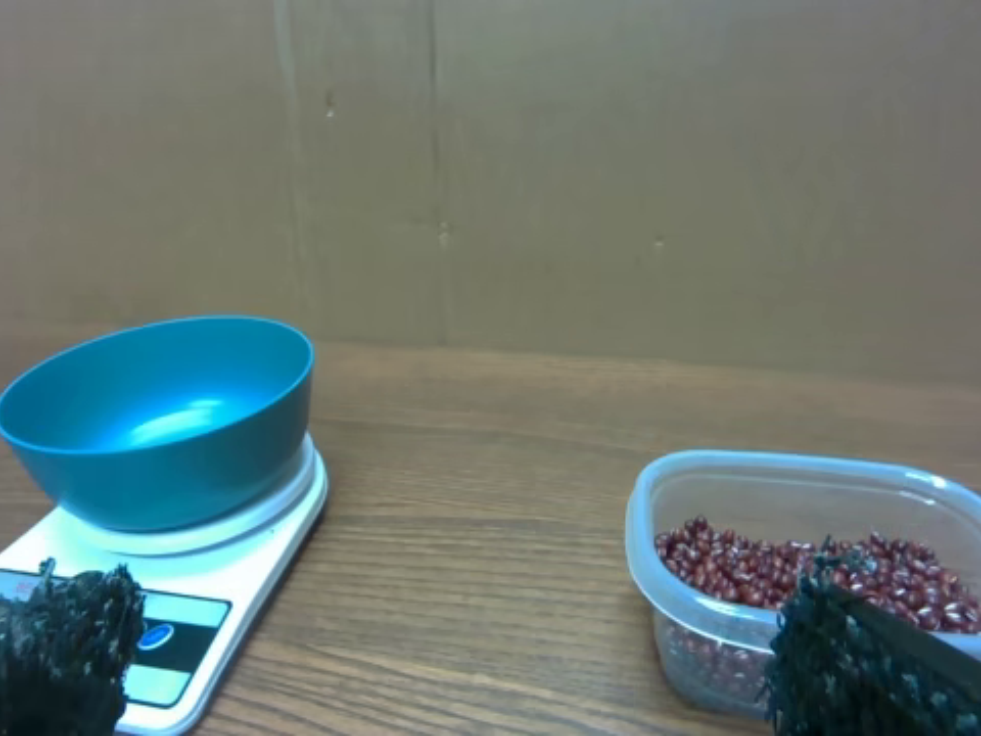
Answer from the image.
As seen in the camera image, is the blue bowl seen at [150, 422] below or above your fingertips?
Above
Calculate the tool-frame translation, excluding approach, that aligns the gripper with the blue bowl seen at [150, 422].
209 millimeters to the left and 143 millimeters down
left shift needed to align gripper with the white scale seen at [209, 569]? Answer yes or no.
Yes
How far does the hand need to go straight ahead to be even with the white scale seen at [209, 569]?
194 millimeters
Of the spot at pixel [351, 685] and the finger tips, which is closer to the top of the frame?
The finger tips
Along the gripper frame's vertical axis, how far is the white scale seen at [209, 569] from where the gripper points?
167 millimeters down
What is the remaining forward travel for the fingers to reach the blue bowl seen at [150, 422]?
306 millimeters
